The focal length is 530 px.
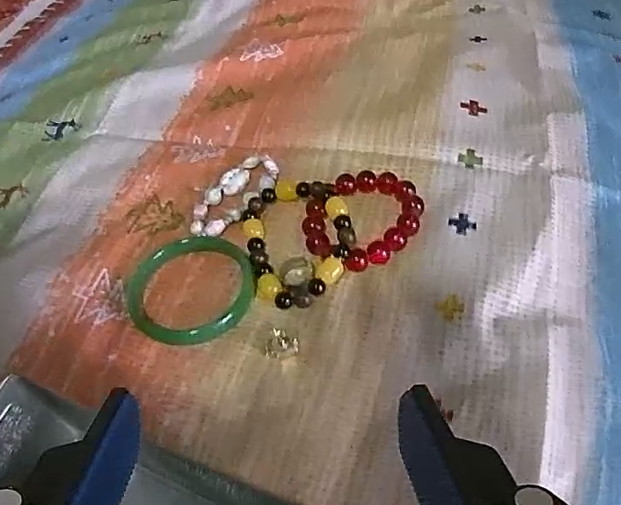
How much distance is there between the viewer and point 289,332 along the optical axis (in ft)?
0.881

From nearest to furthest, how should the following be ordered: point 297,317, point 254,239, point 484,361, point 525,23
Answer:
point 484,361, point 297,317, point 254,239, point 525,23

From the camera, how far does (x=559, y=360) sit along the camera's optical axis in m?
0.236

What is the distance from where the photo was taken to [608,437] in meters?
0.207

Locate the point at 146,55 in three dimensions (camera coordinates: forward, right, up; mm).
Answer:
(481, -161, 198)

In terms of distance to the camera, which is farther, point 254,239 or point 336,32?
point 336,32

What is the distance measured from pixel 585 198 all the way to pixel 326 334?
0.184 meters

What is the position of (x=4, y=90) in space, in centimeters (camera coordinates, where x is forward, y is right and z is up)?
(49.3, -33.6, 18.5)

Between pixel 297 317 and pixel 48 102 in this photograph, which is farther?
pixel 48 102

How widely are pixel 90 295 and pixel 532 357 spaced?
0.819ft

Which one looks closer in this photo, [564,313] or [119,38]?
[564,313]

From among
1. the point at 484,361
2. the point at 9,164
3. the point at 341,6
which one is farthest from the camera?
the point at 341,6

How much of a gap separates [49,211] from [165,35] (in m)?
0.256

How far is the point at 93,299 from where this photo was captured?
0.293 m

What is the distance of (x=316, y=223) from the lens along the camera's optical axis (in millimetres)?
309

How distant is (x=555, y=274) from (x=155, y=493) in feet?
0.765

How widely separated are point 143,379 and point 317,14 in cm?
39.6

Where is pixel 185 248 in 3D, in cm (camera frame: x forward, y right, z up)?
(31.2, -7.5, 0.3)

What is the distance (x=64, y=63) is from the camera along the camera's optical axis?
50.5cm

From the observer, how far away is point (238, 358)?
0.855ft

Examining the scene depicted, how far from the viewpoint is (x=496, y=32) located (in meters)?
0.435

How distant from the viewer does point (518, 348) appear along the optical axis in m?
0.243

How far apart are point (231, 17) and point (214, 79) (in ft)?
0.407
